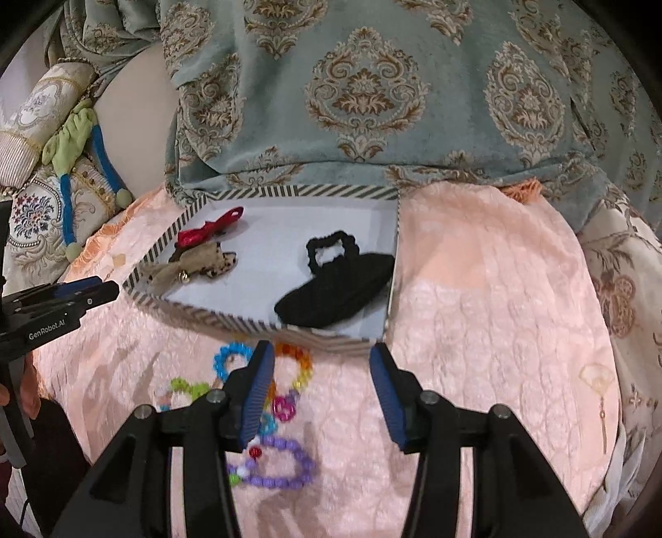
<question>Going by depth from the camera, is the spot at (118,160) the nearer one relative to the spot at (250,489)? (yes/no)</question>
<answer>No</answer>
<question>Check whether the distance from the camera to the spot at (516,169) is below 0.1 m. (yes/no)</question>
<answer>No</answer>
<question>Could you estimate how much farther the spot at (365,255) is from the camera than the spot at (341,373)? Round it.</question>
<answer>Roughly 0.04 m farther from the camera.</answer>
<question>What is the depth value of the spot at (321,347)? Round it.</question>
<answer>Estimated at 0.20 m.</answer>
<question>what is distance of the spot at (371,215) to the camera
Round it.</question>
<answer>Looks like 0.32 m.</answer>
